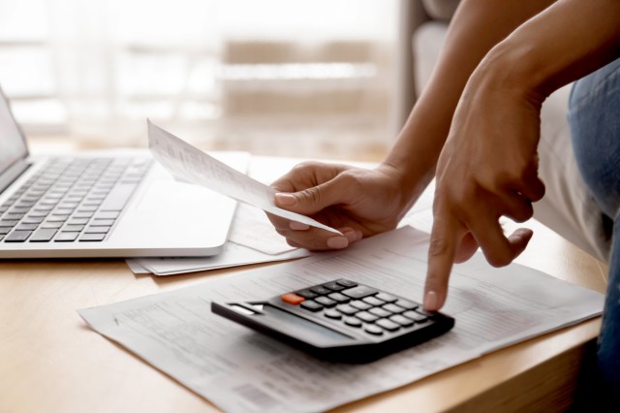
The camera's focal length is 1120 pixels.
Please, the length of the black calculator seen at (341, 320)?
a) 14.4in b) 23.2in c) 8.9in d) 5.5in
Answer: d
